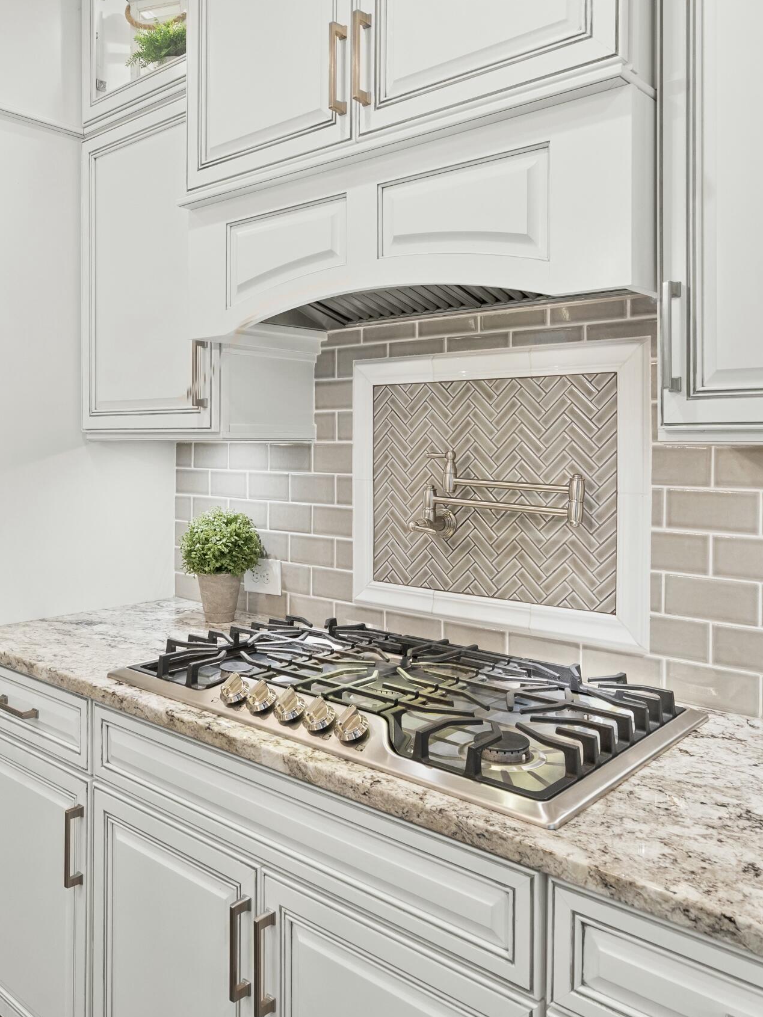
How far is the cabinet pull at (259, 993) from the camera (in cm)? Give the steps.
Opposite edges: (265, 913), (263, 1016)
Actual size ≈ 15.4 cm
Size in pixels = √((265 − 263)² + (1016 − 913)²) = 103 px
Focal length ≈ 800 px
Distance = focal length × actual size / size in pixels = 800 × 15.4 / 103 = 119.6 cm
